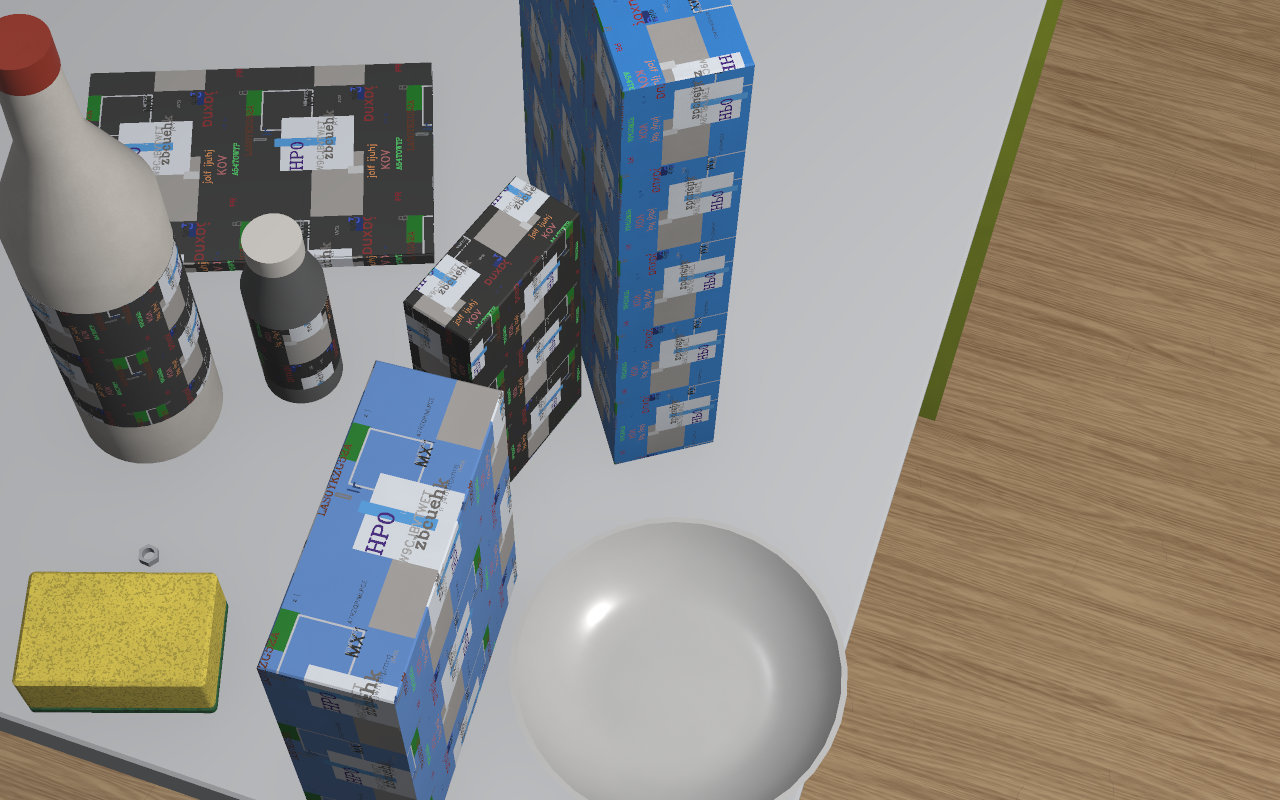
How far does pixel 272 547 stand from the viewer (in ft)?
3.444

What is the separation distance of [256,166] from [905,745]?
2.900 ft

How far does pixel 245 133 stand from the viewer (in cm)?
117.1

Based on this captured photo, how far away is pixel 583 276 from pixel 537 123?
0.099m

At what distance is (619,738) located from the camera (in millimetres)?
997

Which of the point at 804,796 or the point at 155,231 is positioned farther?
the point at 804,796

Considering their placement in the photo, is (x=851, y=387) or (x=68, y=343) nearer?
(x=68, y=343)

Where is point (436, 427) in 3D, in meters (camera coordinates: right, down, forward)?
(-0.088, 0.012, 0.865)

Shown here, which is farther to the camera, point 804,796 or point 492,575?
point 804,796

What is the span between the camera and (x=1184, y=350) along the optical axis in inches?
78.15

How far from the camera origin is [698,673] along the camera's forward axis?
101.5 centimetres

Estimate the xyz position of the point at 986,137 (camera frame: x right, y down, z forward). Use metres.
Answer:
(0.206, -0.156, 1.193)

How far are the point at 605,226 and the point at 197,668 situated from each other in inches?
11.58

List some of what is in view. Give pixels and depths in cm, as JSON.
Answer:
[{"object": "bottle", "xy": [100, 264], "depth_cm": 91.3}]

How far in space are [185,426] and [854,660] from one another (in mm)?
900

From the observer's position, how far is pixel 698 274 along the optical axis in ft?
3.066

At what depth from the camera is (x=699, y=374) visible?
3.336 feet

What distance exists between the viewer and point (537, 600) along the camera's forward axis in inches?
39.63
